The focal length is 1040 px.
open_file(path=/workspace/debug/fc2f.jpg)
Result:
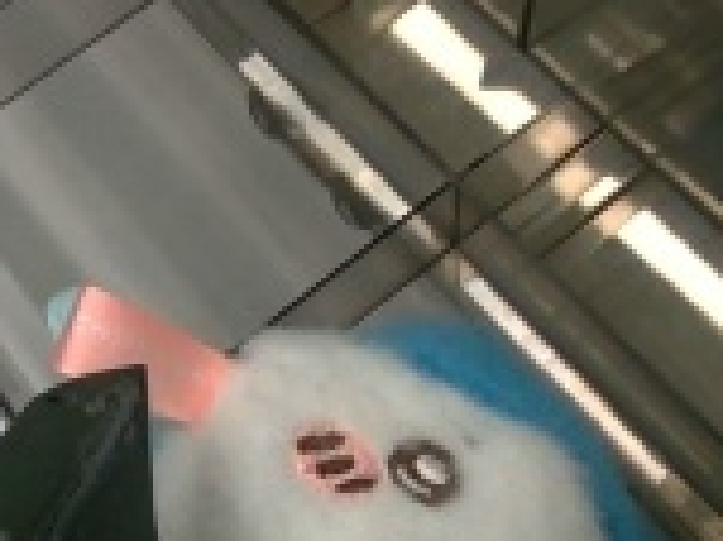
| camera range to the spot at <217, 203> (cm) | 20.8 |
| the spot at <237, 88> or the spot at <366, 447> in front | spot at <366, 447> |
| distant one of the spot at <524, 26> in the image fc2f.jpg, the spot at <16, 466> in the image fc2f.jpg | spot at <524, 26> in the image fc2f.jpg |
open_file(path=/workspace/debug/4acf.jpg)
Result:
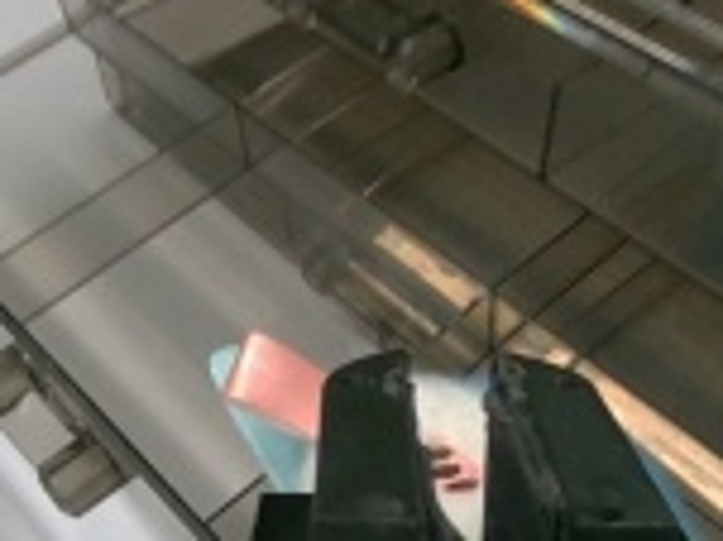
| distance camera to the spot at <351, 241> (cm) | 22.7 |
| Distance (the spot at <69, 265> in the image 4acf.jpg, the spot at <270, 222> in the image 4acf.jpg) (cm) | 5.2 |
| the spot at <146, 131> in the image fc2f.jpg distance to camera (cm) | 21.7 |
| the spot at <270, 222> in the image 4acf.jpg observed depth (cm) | 25.5 |
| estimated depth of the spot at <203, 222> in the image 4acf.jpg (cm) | 27.0 |
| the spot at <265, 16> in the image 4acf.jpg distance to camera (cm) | 21.2 |
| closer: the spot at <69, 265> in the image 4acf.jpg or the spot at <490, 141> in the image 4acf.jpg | spot at <490, 141> in the image 4acf.jpg |
